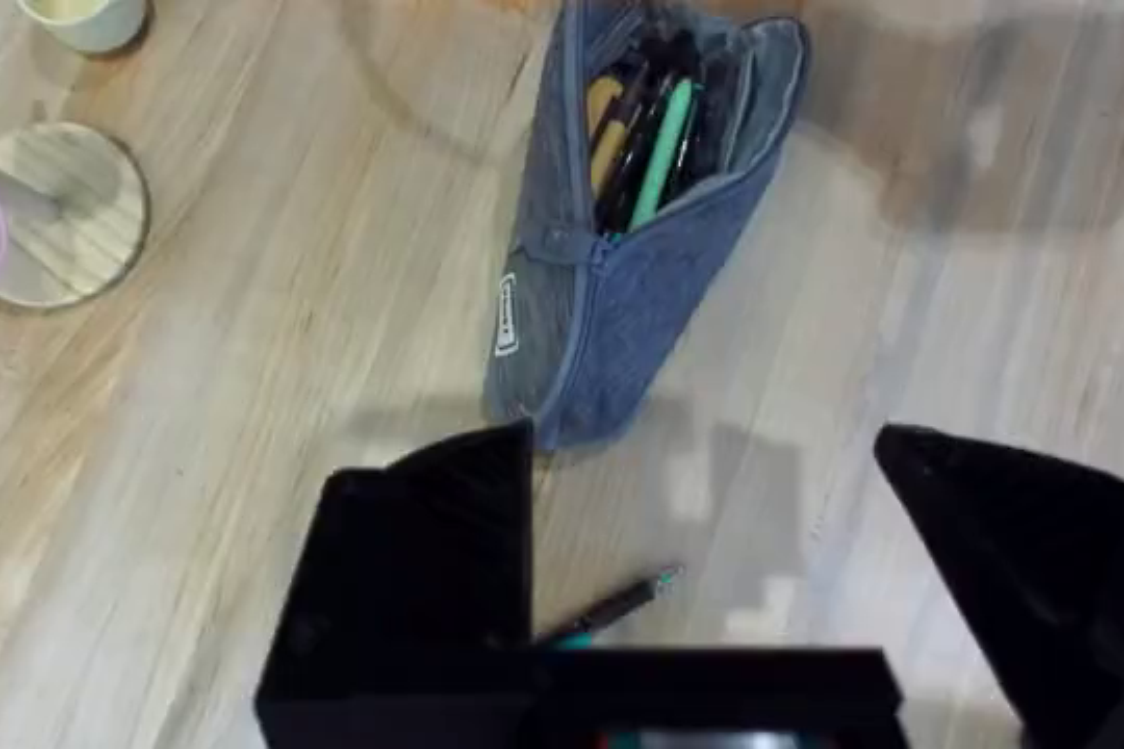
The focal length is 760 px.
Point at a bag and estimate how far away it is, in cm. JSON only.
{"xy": [598, 298], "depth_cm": 32.1}
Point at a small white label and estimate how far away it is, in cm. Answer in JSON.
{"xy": [506, 325], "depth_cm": 35.6}
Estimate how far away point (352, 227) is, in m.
0.407
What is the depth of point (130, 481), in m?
0.392
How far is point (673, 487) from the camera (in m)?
0.390
